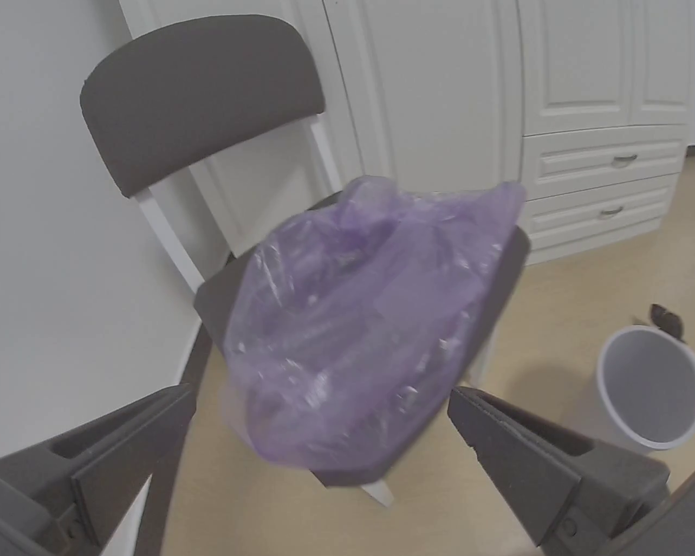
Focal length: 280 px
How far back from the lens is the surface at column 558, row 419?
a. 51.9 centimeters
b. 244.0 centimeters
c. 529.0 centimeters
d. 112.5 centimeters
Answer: a.
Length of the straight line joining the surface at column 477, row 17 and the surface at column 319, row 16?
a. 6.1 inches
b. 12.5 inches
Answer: b.
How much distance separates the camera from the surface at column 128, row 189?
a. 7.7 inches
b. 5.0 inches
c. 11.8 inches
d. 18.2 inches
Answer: c.
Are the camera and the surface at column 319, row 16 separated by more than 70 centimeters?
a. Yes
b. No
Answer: b.
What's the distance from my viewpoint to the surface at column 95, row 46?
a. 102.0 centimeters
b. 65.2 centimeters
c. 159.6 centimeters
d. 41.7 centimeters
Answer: d.
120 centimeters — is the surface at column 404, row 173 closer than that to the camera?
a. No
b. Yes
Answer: b.
